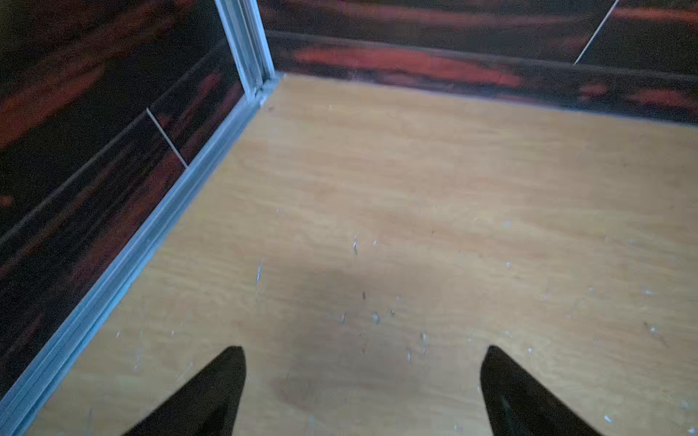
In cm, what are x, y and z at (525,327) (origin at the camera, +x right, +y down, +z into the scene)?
(12.9, 7.7, 18.8)

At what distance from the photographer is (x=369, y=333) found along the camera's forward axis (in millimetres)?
184

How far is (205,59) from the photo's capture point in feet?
1.102

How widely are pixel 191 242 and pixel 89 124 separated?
0.467 ft

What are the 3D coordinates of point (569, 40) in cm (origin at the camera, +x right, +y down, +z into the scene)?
(25.4, -20.3, 29.4)

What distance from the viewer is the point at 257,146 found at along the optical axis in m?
0.302

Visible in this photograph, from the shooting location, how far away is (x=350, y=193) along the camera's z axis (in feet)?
0.851

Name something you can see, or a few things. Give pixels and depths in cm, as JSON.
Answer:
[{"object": "scratched light-wood table", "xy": [415, 169], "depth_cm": 27.9}]

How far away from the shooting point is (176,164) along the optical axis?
324 mm

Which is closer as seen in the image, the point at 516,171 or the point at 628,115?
the point at 516,171

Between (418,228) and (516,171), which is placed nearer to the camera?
(418,228)

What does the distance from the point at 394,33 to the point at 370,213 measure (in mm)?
243

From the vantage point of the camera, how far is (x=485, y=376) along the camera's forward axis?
0.313ft

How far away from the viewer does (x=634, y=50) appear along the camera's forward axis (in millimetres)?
289

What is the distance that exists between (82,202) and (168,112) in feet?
0.429

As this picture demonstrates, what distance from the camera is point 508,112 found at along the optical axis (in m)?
0.347

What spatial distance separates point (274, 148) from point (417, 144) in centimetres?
17.6

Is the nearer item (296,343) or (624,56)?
(296,343)
